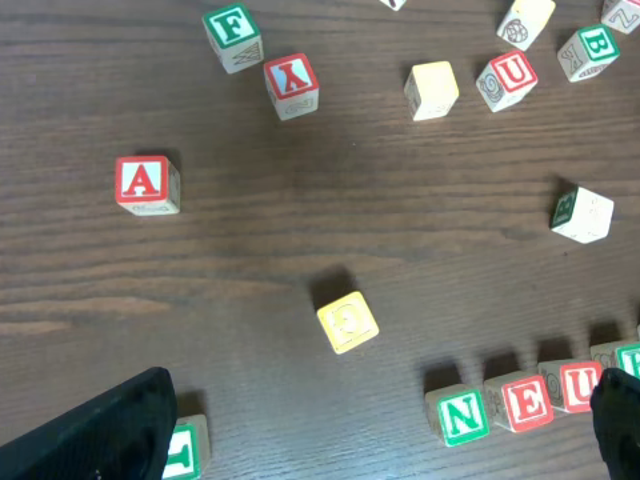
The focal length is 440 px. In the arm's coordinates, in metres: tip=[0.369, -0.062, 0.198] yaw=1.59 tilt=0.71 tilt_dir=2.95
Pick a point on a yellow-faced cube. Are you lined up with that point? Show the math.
Yellow-faced cube: at (348, 324)
Where the gripper would land if lowered straight down: (323, 361)
Error right in the image ≈ 0.012 m
Error up in the image ≈ 0.023 m
Image right, in the arm's axes = (cos(yaw), sin(yaw)) = (cos(1.59), sin(1.59)) = (-0.019, 1.000)
Image up, in the arm's axes = (-sin(yaw), cos(yaw)) = (-1.000, -0.019)
Move = error right × image right + error up × image up = 0.012 × (-0.019, 1.000) + 0.023 × (-1.000, -0.019) = (-0.023, 0.012) m
Target = tip + move = (0.369, -0.062) + (-0.023, 0.012) = (0.346, -0.050) m
Distance to move = √((-0.023)² + 0.012²) = 0.026 m
Lined up (within 0.02 m)? 0.026 ≥ 0.02, so no
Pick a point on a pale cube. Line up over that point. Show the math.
Pale cube: at (586, 208)
Where the gripper would land if lowered straight down: (323, 361)
Error right in the image ≈ 0.184 m
Error up in the image ≈ 0.108 m
Image right, in the arm's axes = (cos(yaw), sin(yaw)) = (cos(1.59), sin(1.59)) = (-0.019, 1.000)
Image up, in the arm's axes = (-sin(yaw), cos(yaw)) = (-1.000, -0.019)
Move = error right × image right + error up × image up = 0.184 × (-0.019, 1.000) + 0.108 × (-1.000, -0.019) = (-0.111, 0.182) m
Target = tip + move = (0.369, -0.062) + (-0.111, 0.182) = (0.258, 0.120) m
Distance to move = √((-0.111)² + 0.182²) = 0.213 m
Lined up to begin with (within 0.02 m)? 0.213 ≥ 0.02, so no
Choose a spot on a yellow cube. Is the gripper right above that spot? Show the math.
Yellow cube: at (432, 92)
Where the gripper would land if lowered straight down: (323, 361)
Error right in the image ≈ 0.069 m
Error up in the image ≈ 0.188 m
Image right, in the arm's axes = (cos(yaw), sin(yaw)) = (cos(1.59), sin(1.59)) = (-0.019, 1.000)
Image up, in the arm's axes = (-sin(yaw), cos(yaw)) = (-1.000, -0.019)
Move = error right × image right + error up × image up = 0.069 × (-0.019, 1.000) + 0.188 × (-1.000, -0.019) = (-0.189, 0.065) m
Target = tip + move = (0.369, -0.062) + (-0.189, 0.065) = (0.180, 0.003) m
Distance to move = √((-0.189)² + 0.065²) = 0.200 m
Lined up (within 0.02 m)? 0.200 ≥ 0.02, so no
